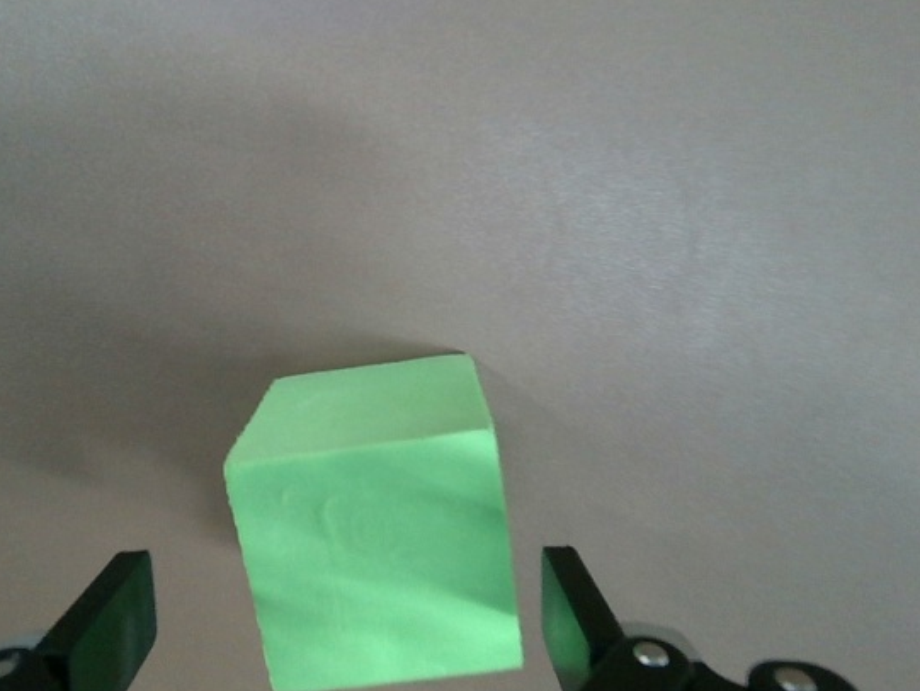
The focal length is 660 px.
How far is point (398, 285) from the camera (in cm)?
18.9
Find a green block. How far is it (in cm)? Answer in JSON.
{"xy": [364, 484], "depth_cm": 13.6}
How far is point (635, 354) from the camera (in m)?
0.195
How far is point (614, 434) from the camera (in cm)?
20.0
